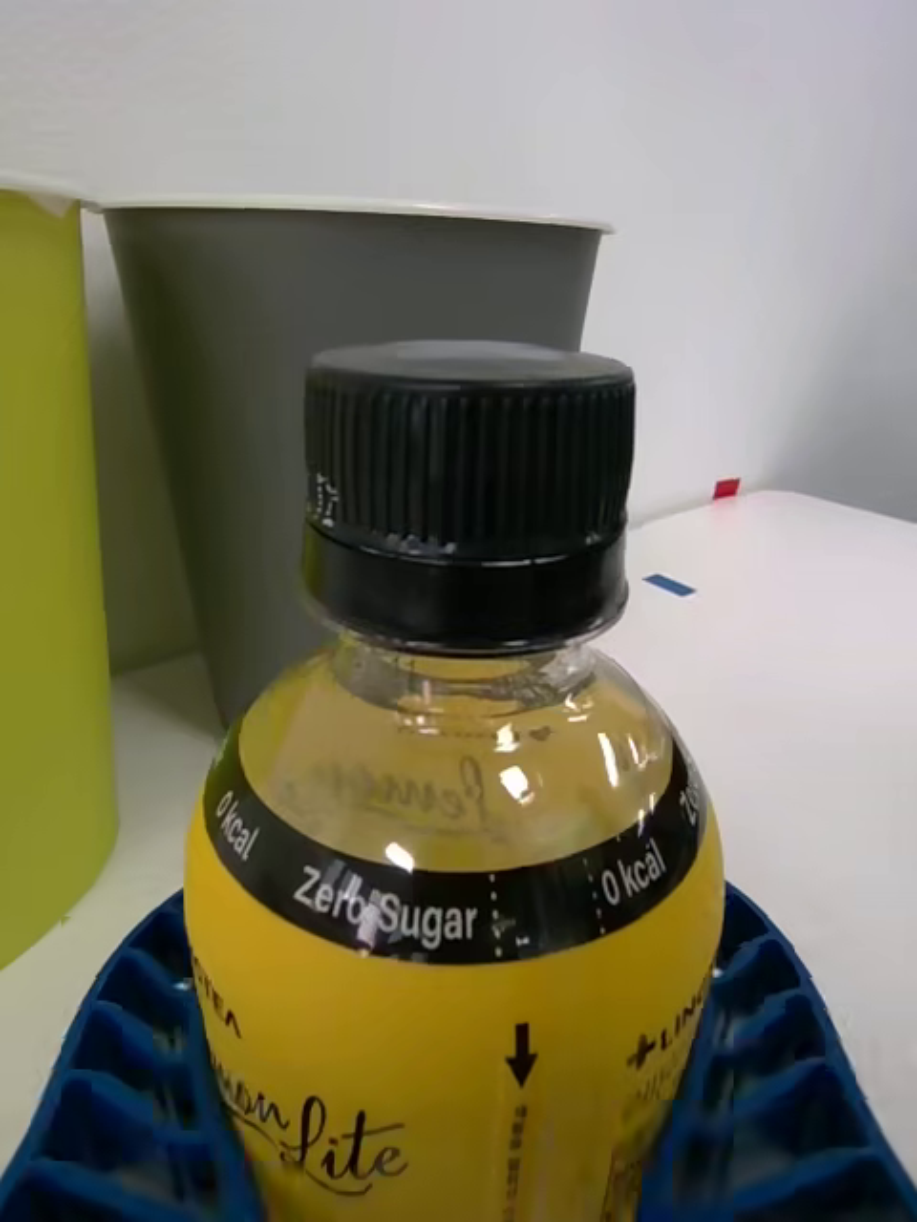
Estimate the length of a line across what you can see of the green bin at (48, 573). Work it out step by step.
True size ≈ 22.8 cm
Edges: (59, 195), (59, 921)
Apparent size = 921 - 195 = 726 px
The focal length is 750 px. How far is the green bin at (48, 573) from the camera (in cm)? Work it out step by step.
Distance = focal length × true size / apparent size = 750 × 22.8 / 726 = 23.6 cm
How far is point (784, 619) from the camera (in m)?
0.508
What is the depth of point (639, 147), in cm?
51.2
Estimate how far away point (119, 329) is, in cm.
35.2
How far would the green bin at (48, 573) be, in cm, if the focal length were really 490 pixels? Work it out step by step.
Distance = focal length × true size / apparent size = 490 × 22.8 / 726 = 15.4 cm
